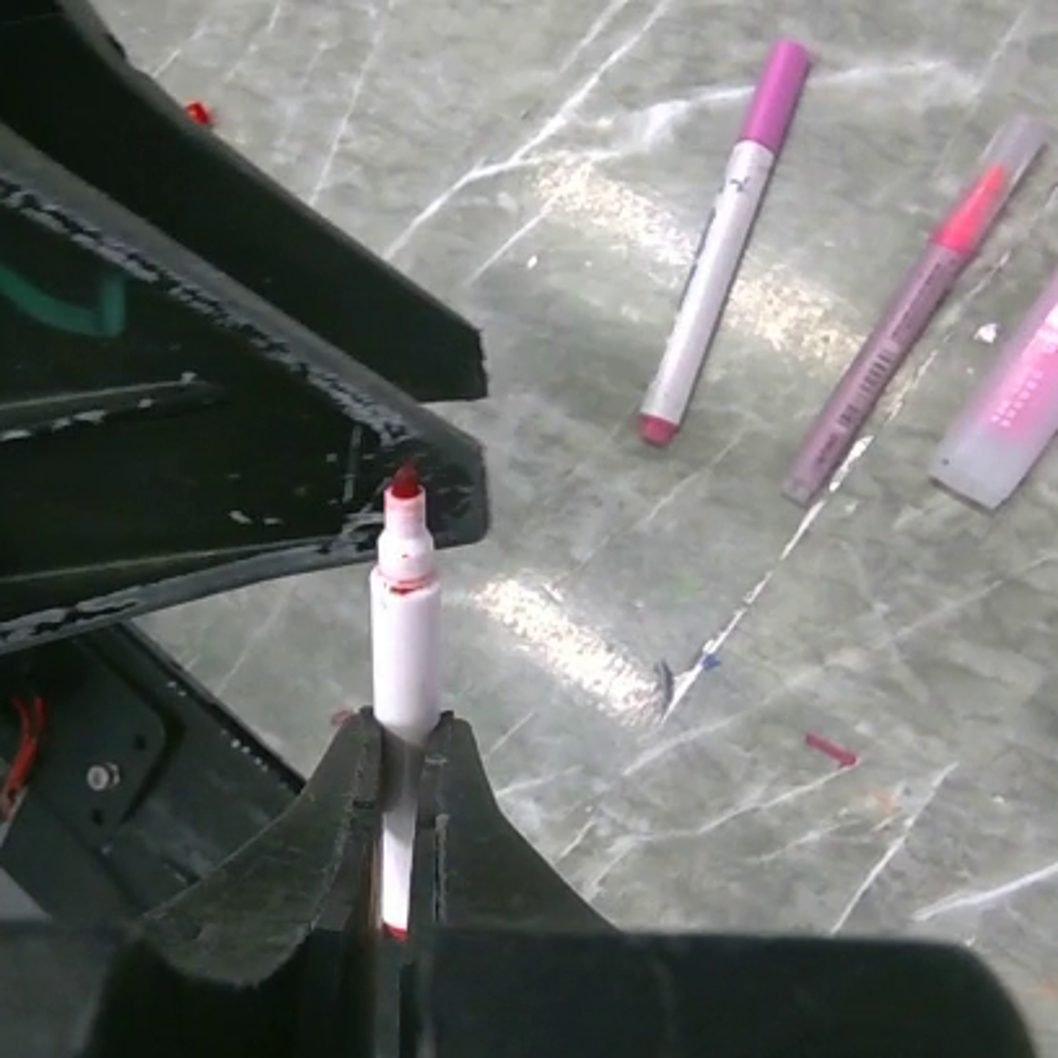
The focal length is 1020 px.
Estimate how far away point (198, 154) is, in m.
0.166
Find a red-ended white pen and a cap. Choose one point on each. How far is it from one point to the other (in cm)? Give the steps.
Red-ended white pen: pixel (405, 589), depth: about 12.7 cm
Cap: pixel (1015, 143), depth: about 28.0 cm
Gap across the image: about 20.8 cm
Depth gap = 28.0 - 12.7 = 15.3 cm
Straight-line distance = sqrt(gap across the image^2 + depth gap^2) = sqrt(20.8^2 + 15.3^2) = 25.8 cm
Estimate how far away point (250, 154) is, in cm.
38.9
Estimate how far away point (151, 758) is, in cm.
41.0
